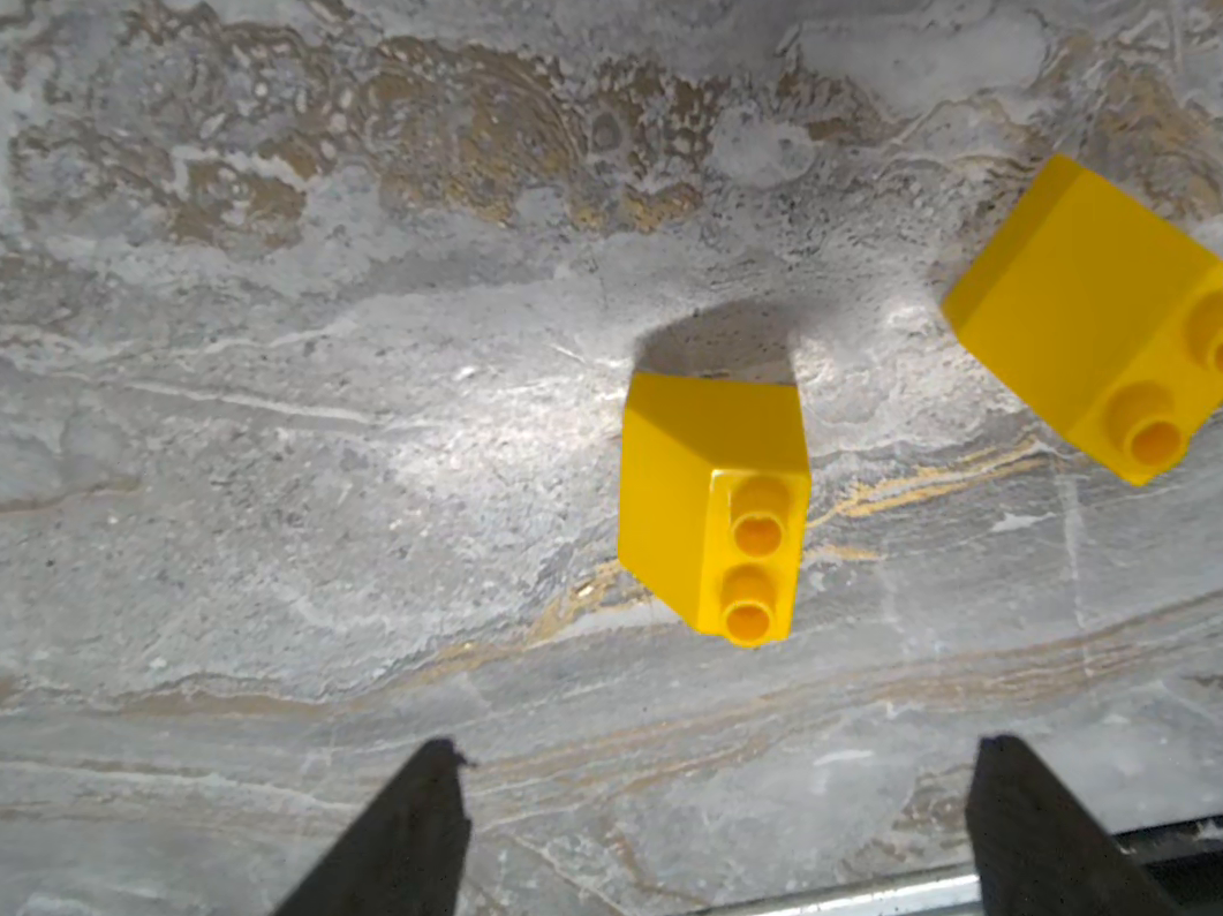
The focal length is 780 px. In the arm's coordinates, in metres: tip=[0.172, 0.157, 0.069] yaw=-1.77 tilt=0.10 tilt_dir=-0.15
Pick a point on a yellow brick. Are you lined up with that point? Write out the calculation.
Yellow brick: at (707, 493)
Going straight down, the gripper lands at: (733, 593)
Error right in the image ≈ -0.004 m
Error up in the image ≈ 0.016 m
Image right, in the arm's axes = (cos(yaw), sin(yaw)) = (cos(-1.77), sin(-1.77)) = (-0.198, -0.980)
Image up, in the arm's axes = (-sin(yaw), cos(yaw)) = (0.980, -0.198)
Move = error right · image right + error up · image up = -0.004 · (-0.198, -0.980) + 0.016 · (0.980, -0.198) = (0.016, 0.001) m
Goal = tip + move = (0.172, 0.157) + (0.016, 0.001) = (0.188, 0.158) m
Length of the move = √(0.016² + 0.001²) = 0.016 m
Lined up (within 0.02 m)? 0.016 < 0.02, so yes
